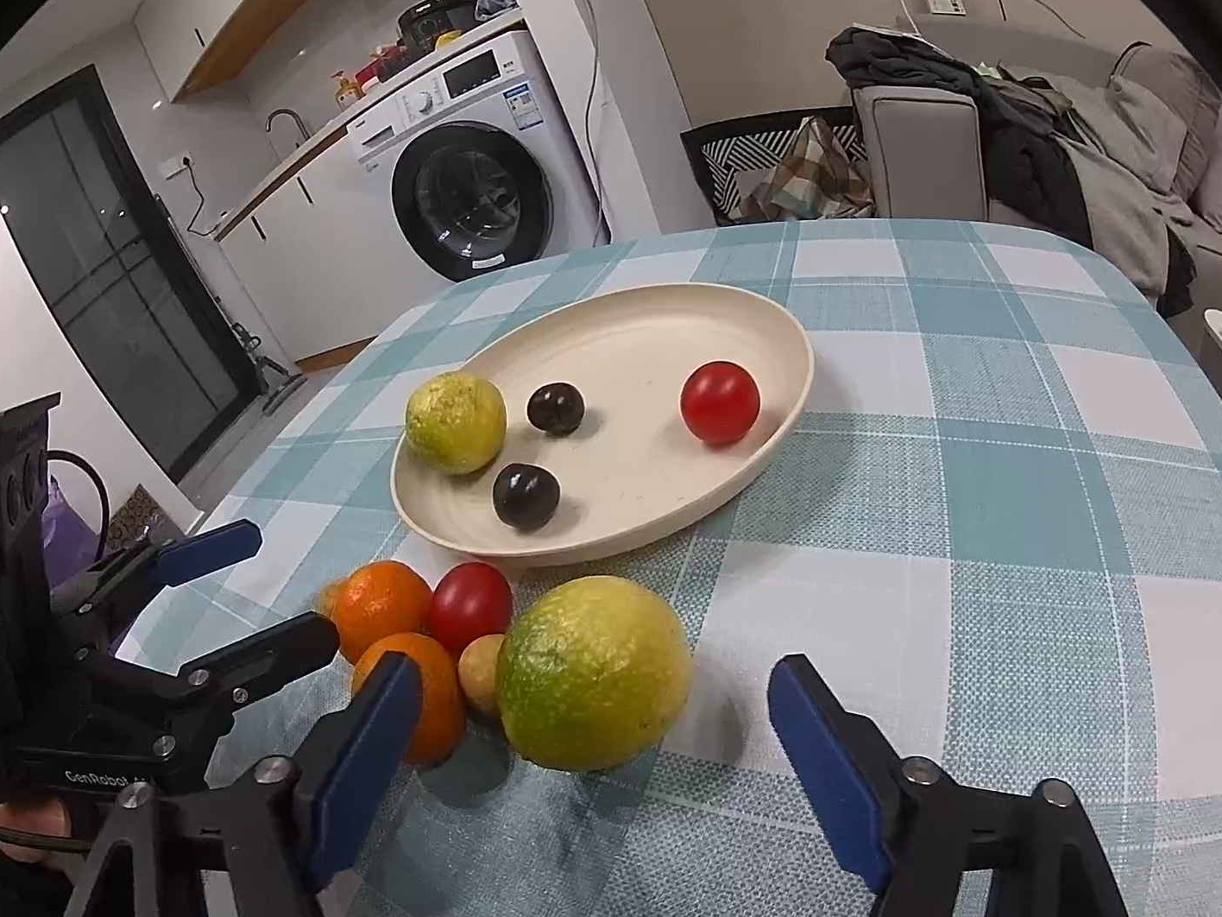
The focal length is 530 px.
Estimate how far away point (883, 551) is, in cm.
15.2
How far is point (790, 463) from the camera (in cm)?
19.1
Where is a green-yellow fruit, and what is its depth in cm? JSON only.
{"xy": [595, 668], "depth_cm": 11.1}
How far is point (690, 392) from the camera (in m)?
0.194
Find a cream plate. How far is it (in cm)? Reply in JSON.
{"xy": [633, 473], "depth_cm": 21.2}
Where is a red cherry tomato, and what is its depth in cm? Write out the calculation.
Location: (720, 403)
Edge pixels: (688, 379), (751, 426)
Size in pixels = √((751 − 688)² + (426 − 379)²) = 79 px
Actual size ≈ 3.0 cm
Distance = focal length × actual size ÷ size in pixels = 530 × 3.0 ÷ 79 = 20.1 cm
